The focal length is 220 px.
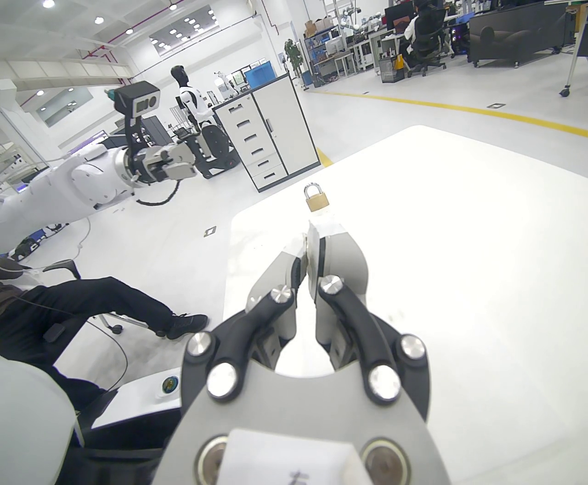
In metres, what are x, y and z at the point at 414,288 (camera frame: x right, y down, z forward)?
(0.151, 0.075, 0.274)

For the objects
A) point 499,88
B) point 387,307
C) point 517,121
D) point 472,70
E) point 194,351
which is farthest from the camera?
point 472,70

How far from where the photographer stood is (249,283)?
409 mm

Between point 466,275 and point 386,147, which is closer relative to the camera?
point 466,275

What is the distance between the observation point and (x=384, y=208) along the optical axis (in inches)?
16.09

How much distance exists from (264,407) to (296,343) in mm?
250

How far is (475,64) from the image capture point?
3.15 meters

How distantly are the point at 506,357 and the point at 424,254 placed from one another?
14.5cm

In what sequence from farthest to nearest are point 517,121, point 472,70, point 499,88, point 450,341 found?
point 472,70 > point 499,88 > point 517,121 > point 450,341

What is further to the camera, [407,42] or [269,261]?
[407,42]

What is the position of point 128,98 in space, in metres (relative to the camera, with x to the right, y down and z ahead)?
(-0.230, -0.179, 0.291)

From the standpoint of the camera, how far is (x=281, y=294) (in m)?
0.09

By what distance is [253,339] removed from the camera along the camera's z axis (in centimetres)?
7.2

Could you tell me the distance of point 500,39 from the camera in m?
2.65

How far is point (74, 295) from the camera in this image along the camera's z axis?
0.89m

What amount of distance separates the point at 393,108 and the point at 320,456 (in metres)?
3.69

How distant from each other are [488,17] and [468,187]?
4.28 meters

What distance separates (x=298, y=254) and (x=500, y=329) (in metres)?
0.24

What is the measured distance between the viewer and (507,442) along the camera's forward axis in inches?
5.75

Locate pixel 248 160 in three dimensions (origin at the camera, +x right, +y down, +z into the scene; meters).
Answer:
(-0.488, -0.722, 2.354)

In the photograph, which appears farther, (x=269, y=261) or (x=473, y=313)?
(x=269, y=261)

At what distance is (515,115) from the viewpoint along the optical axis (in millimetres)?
1789

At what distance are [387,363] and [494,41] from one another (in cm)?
460.4
